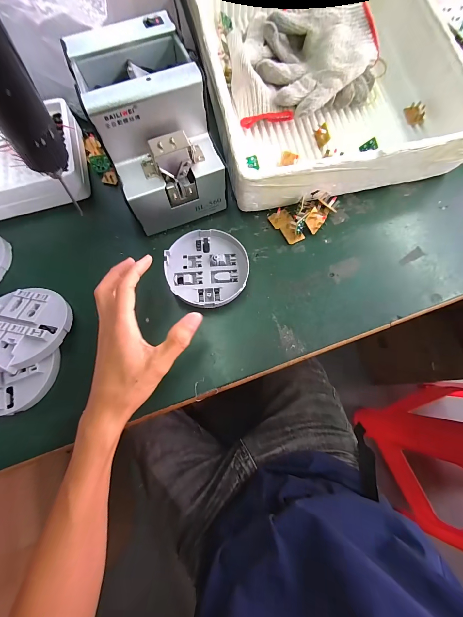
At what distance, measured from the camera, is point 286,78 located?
1.211 ft

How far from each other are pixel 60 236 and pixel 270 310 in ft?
1.057

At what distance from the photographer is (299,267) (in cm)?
34.8

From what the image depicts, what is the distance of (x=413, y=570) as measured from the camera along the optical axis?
0.290 metres

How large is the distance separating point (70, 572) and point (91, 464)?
8.9 centimetres

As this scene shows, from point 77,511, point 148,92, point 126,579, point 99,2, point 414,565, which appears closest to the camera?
point 77,511

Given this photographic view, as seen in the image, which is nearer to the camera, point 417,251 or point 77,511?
point 77,511

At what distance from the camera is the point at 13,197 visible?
344 millimetres

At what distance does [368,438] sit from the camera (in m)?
0.908

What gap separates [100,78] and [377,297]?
42.4cm

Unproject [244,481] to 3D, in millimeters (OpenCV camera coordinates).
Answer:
(21, 285, 435)

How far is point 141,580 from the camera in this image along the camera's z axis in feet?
2.801

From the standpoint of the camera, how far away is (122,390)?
232mm

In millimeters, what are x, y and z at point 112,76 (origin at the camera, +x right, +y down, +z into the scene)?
(-138, -269, 292)

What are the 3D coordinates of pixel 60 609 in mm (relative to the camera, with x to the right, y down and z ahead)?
(-143, 251, 220)

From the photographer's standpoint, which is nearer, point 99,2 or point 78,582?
point 78,582

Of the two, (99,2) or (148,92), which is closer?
(148,92)

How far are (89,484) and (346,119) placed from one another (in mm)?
560

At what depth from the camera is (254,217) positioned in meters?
0.375

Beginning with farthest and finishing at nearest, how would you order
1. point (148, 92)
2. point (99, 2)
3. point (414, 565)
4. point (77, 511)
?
point (99, 2) → point (414, 565) → point (148, 92) → point (77, 511)

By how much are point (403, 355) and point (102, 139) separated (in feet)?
2.981

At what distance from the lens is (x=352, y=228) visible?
0.365 meters

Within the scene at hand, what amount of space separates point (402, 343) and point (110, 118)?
2.942ft
